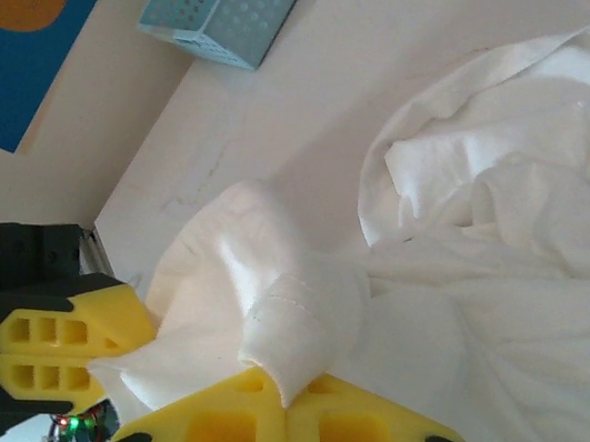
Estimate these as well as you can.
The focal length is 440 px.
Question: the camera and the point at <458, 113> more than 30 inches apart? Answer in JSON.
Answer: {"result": false}

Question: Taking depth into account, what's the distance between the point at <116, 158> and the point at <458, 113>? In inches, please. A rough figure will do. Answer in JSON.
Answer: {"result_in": 22}

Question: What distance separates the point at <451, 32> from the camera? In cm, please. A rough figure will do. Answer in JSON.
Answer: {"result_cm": 34}

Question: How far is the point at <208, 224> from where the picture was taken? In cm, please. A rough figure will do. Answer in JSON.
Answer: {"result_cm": 15}

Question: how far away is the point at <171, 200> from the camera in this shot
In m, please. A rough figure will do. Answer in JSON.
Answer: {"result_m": 0.53}

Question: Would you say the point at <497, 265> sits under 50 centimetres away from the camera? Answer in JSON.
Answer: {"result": true}

